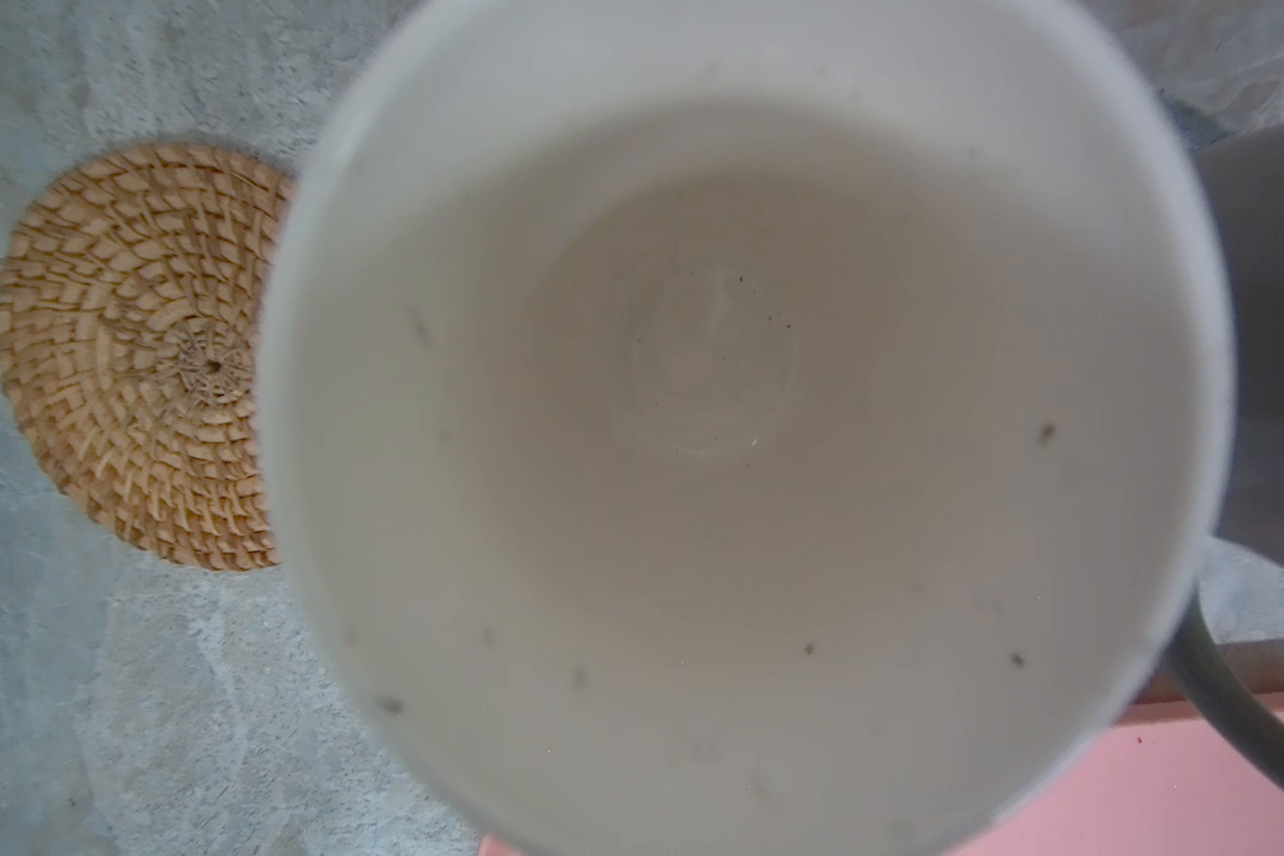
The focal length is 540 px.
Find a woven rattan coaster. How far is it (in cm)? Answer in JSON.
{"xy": [133, 269], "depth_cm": 14.0}
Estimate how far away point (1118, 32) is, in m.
0.146
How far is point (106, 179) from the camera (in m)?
0.136
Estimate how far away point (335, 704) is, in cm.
17.0
